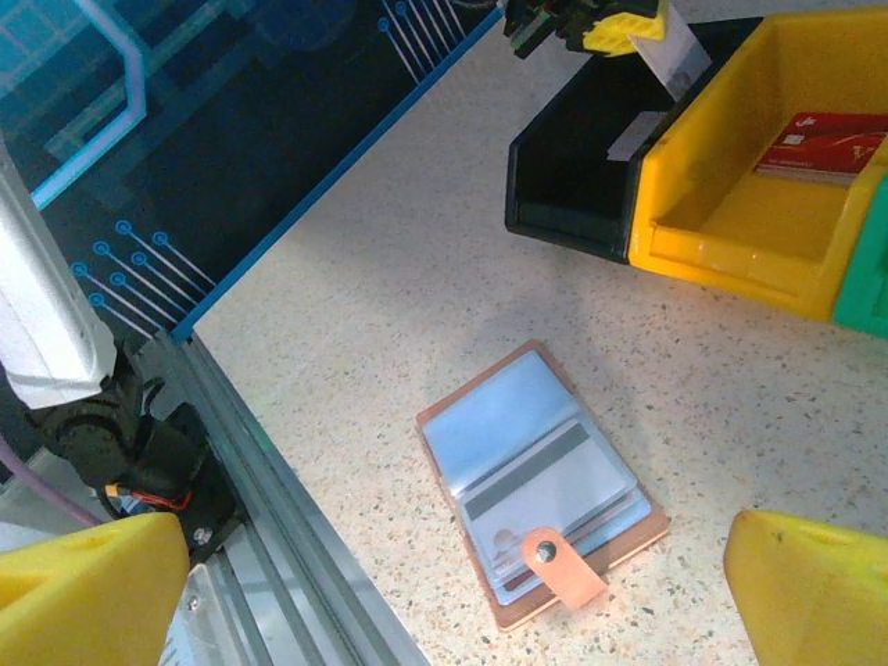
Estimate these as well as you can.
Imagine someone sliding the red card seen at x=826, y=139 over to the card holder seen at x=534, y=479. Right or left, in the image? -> left
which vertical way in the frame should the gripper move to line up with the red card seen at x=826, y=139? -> up
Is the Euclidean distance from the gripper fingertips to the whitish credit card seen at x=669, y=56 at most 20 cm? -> no
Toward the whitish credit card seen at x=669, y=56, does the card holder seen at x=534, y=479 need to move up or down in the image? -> up
